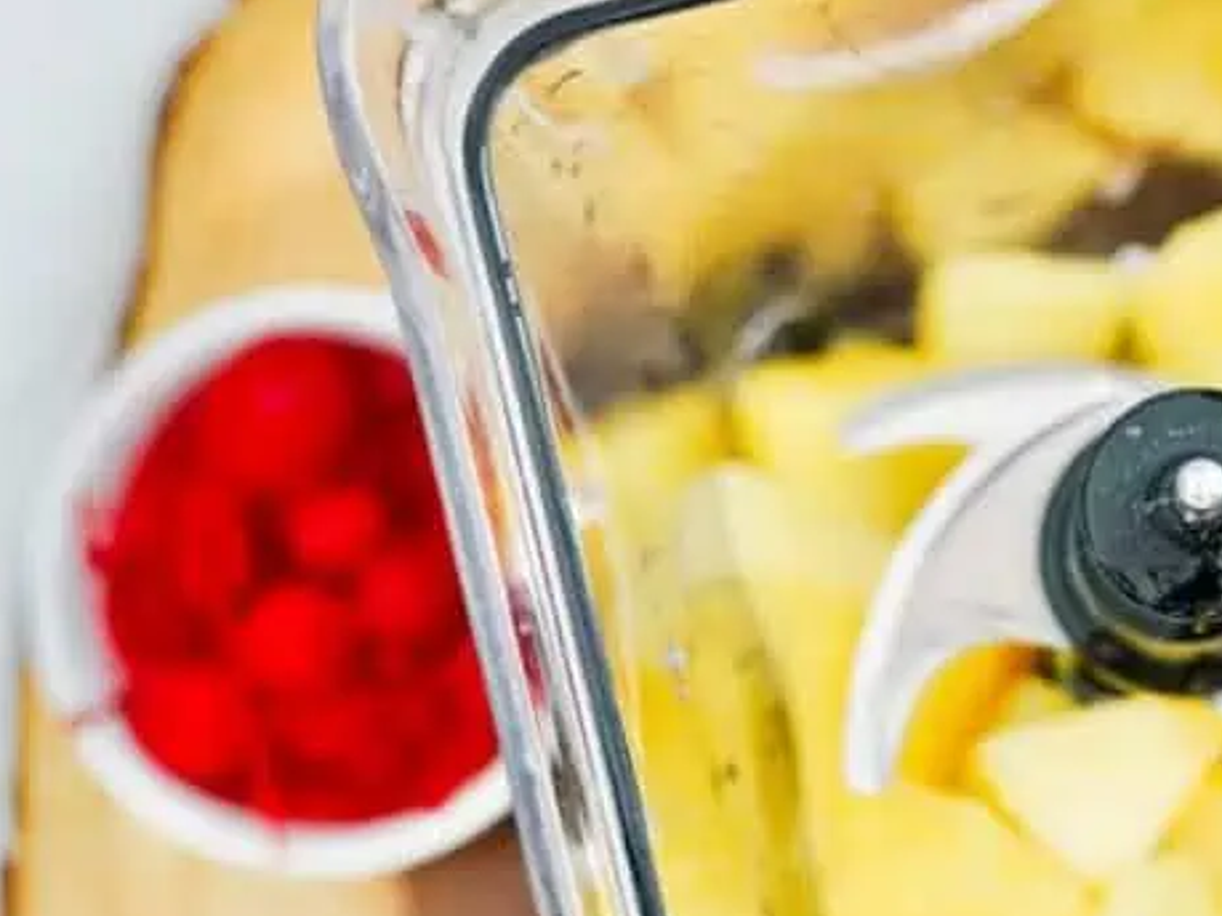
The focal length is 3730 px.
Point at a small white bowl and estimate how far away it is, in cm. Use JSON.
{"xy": [86, 635], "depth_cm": 48.3}
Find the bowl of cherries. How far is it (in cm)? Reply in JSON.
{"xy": [264, 597], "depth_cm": 48.3}
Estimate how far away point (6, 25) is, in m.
0.518
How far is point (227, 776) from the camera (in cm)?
48.2
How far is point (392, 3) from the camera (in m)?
0.430
